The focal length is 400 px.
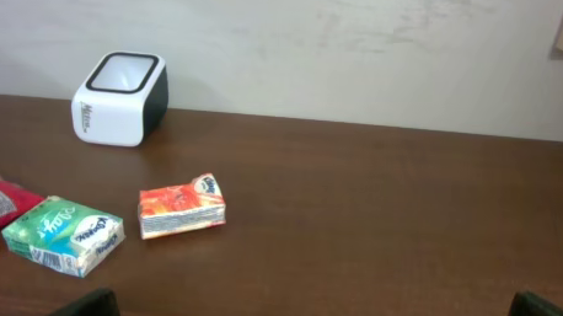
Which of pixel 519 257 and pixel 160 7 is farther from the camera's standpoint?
pixel 160 7

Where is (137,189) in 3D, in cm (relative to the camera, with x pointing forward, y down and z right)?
(44.1, 3.5, -15.4)

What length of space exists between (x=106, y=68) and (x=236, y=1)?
197mm

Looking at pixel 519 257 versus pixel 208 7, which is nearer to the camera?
pixel 519 257

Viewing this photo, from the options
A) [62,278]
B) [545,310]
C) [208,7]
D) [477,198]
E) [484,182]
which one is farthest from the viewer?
[208,7]

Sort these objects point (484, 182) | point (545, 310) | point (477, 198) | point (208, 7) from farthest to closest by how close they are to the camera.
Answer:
point (208, 7) → point (484, 182) → point (477, 198) → point (545, 310)

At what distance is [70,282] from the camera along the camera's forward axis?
323 millimetres

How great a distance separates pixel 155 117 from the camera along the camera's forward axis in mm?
553

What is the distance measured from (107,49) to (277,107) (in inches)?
10.47

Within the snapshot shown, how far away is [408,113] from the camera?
0.616 metres

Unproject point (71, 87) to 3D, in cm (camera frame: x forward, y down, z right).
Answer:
(65.0, -11.0, -32.6)

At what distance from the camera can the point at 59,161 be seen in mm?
488

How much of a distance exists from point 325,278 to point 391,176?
199mm

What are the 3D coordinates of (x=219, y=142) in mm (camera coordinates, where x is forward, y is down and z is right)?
(548, -21, -82)

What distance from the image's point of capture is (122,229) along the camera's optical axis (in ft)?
1.170

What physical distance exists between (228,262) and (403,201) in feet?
0.687

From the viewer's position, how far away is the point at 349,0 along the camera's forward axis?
54.7cm

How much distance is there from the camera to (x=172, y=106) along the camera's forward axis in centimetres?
65.0

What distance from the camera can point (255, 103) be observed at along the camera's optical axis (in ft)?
2.082

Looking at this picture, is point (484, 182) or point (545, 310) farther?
point (484, 182)

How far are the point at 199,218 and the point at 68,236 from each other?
0.341 ft

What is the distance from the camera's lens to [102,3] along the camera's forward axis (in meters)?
0.583

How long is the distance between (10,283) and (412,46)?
0.535 m
